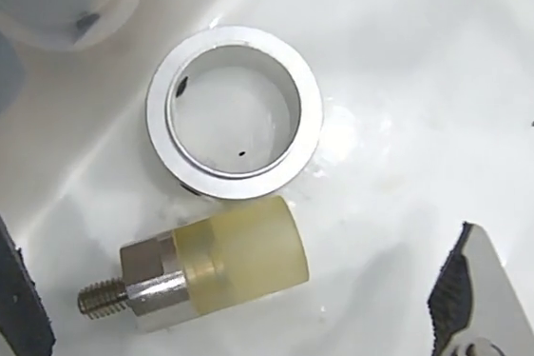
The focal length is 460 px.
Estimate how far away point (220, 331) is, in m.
0.14
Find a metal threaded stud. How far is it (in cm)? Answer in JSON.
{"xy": [212, 267], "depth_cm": 11.5}
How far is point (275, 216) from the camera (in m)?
0.12
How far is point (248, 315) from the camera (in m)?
0.14
